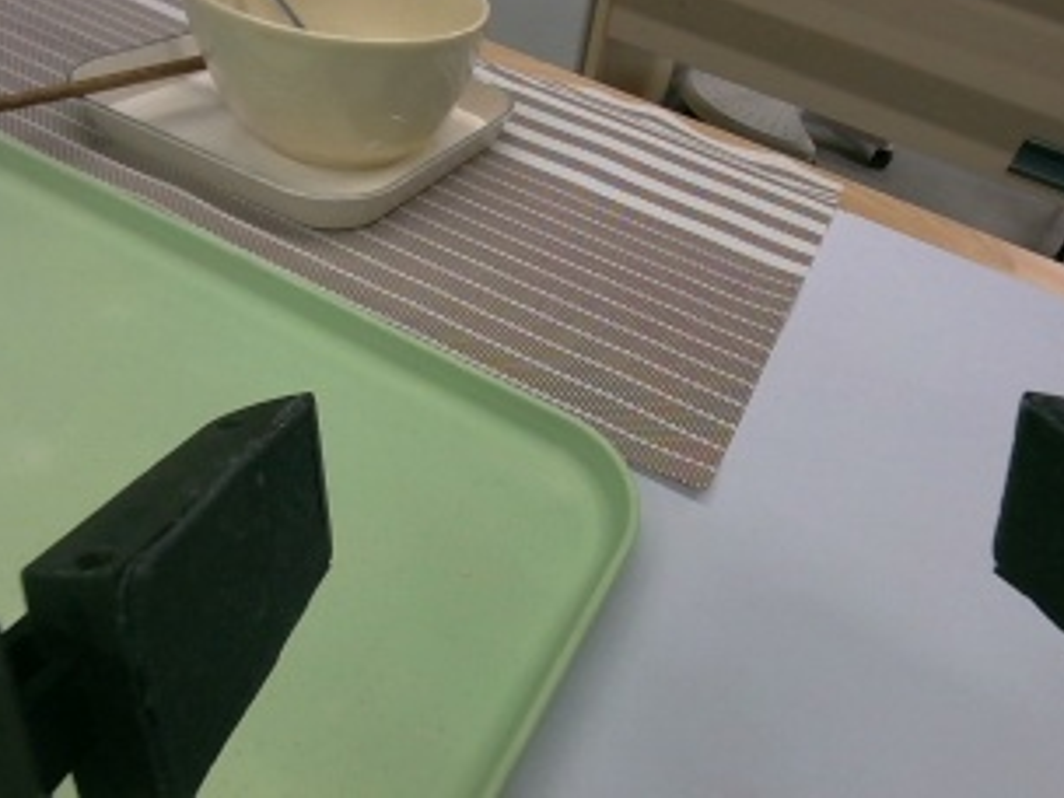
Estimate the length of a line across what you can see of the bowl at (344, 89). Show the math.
Actual size ≈ 9.9 cm
Edges: (208, 63), (470, 63)
Size in pixels = 470 − 208 = 262 px
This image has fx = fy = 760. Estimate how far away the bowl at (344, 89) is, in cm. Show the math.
Distance = focal length × actual size ÷ size in pixels = 760 × 9.9 ÷ 262 = 28.7 cm
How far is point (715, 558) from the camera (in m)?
0.217
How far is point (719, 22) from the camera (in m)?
1.357
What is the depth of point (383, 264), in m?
0.287
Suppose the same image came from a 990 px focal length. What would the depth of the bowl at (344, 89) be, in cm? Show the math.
Distance = focal length × actual size ÷ size in pixels = 990 × 9.9 ÷ 262 = 37.4 cm
